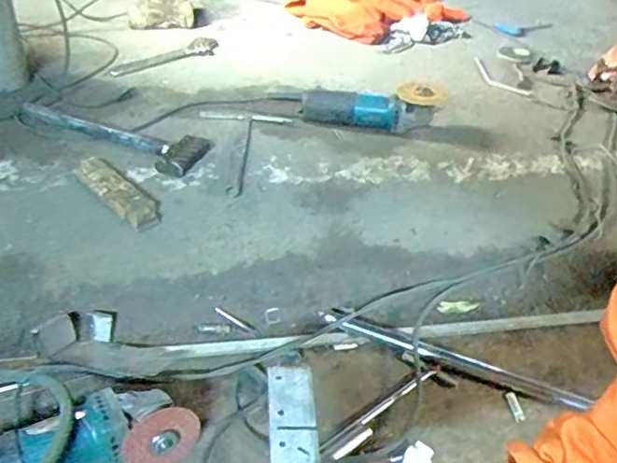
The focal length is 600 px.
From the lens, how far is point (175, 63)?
136.0cm

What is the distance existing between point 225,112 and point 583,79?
0.800 metres

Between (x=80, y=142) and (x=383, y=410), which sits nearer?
(x=383, y=410)

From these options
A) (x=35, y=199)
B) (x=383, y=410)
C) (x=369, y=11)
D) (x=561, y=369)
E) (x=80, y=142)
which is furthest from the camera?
(x=369, y=11)

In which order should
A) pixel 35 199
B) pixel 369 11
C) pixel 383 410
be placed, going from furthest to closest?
pixel 369 11 → pixel 35 199 → pixel 383 410

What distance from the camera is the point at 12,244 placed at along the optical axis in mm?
865

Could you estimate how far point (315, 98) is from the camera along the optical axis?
1.103 m

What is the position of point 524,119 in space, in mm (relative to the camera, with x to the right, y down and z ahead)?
(430, -222, 1203)

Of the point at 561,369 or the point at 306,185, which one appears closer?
the point at 561,369

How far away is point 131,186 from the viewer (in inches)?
36.08

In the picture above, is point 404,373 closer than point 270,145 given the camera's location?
Yes

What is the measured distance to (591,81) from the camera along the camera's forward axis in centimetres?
132.3

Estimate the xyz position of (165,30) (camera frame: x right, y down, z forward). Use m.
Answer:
(-0.364, -0.512, 1.537)

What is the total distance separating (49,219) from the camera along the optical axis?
897 mm

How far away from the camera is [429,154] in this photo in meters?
1.066

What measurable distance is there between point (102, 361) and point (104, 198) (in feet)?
0.952

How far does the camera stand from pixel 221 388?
2.336 feet

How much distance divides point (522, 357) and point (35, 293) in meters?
0.649

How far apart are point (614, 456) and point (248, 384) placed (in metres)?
0.458

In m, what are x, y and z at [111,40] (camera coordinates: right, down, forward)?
(-0.473, -0.459, 1.451)

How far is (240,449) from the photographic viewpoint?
0.652 meters

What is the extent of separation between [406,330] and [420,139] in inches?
17.12

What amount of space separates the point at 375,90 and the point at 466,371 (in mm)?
748
